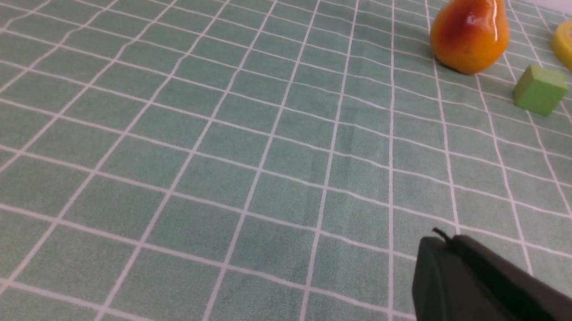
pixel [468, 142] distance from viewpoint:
0.359 metres.
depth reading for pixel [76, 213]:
0.221 metres.
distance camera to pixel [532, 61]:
0.516 metres.
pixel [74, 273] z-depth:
0.198 metres.
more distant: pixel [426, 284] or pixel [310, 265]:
Pixel [310, 265].
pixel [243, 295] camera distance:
0.209 metres.
